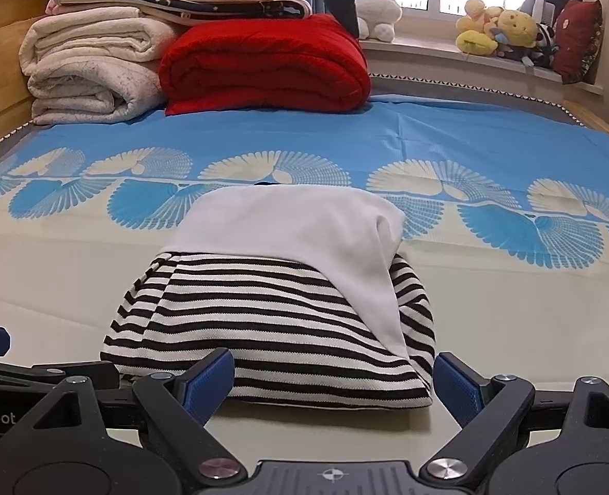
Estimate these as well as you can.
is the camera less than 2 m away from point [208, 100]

Yes

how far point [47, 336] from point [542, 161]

96.6 cm

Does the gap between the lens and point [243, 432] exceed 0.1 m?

Yes

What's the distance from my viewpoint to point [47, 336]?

37.3 cm

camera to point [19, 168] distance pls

77.9 cm

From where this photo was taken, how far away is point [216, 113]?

97.6 cm

